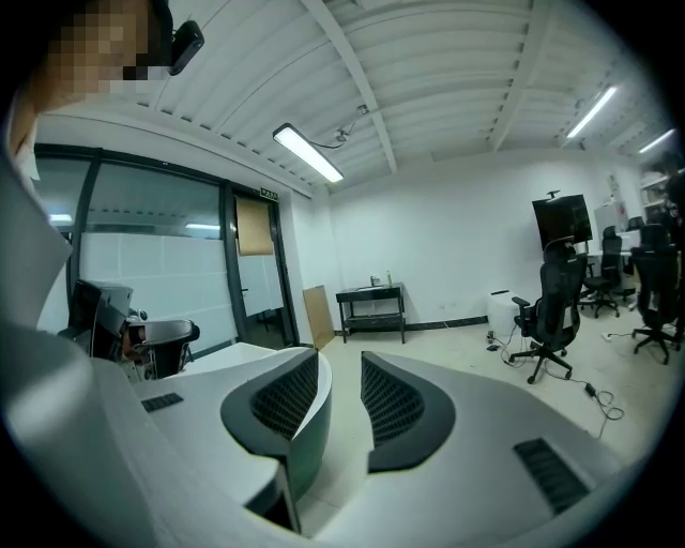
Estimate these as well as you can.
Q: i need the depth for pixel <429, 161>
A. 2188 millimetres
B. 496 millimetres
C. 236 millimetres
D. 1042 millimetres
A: A
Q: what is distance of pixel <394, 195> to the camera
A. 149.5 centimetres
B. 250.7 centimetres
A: B
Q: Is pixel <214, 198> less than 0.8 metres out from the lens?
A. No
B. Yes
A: A
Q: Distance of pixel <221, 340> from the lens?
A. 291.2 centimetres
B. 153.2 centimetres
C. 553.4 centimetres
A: B
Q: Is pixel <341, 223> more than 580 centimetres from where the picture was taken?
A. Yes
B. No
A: B
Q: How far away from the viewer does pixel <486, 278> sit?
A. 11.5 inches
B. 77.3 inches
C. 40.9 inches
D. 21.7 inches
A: B
